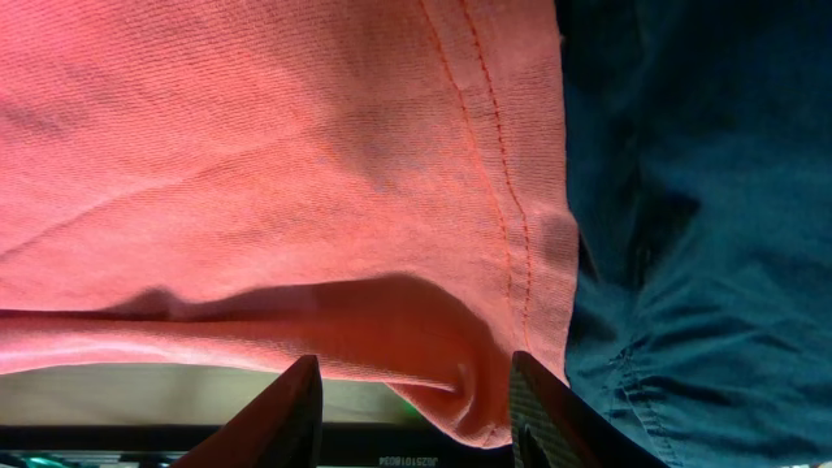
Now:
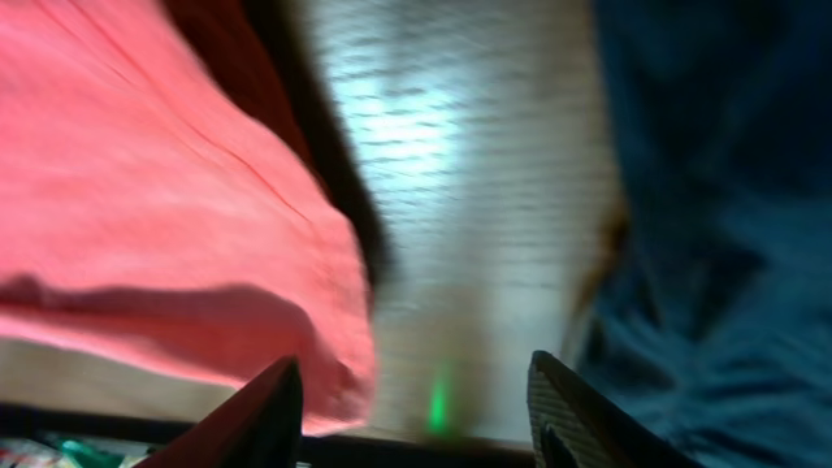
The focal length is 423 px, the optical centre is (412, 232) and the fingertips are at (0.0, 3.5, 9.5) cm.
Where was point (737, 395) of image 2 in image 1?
[681, 342]
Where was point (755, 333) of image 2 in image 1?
[694, 278]
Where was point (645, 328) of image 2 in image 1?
[586, 284]
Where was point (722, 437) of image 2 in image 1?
[671, 384]
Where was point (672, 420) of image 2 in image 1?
[622, 371]
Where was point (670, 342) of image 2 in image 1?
[608, 293]
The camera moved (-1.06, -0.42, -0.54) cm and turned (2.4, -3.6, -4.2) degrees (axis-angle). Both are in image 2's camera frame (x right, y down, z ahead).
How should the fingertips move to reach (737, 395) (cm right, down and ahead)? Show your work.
In image 1: (681, 342)
Lens distortion: small
Corrected for the turn = (681, 342) rotated by (-2.4, 3.6, 4.2) degrees = (714, 388)
Disparity in x = 714 - 737 = -23 px
Pixels from centre = 714 - 412 = 302 px
Depth = (focal length * move right - pixels from centre * move ahead) / disparity = (423 * (-1.06) - 302 * (-0.54)) / (-23) = (-448.38 - (-163.08)) / (-23) = -285.3 / (-23) = 12.4 cm
Right of the camera ~ 9.7 cm
Down from the camera ~ 4.9 cm
Offset = (right, down, depth) - fingertips = (9.7, 4.9, 12.4) - (0.0, 3.5, 9.5) = (9.7, 1.4, 2.9) cm
Between the fingers? no
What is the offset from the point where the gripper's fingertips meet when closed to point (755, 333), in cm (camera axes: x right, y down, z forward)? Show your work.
In image 1: (694, 278)
Lens distortion: small
Corrected for the turn = (694, 278) rotated by (-2.4, 3.6, 4.2) degrees = (731, 321)
Disparity in x = 731 - 755 = -24 px
Pixels from centre = 731 - 412 = 319 px
Depth = (focal length * move right - pixels from centre * move ahead) / disparity = (423 * (-1.06) - 319 * (-0.54)) / (-24) = (-448.38 - (-172.26)) / (-24) = -276.12 / (-24) = 11.5 cm
Right of the camera ~ 9.5 cm
Down from the camera ~ 2.8 cm
Offset = (right, down, depth) - fingertips = (9.5, 2.8, 11.5) - (0.0, 3.5, 9.5) = (9.5, -0.7, 2.0) cm
Between the fingers? no
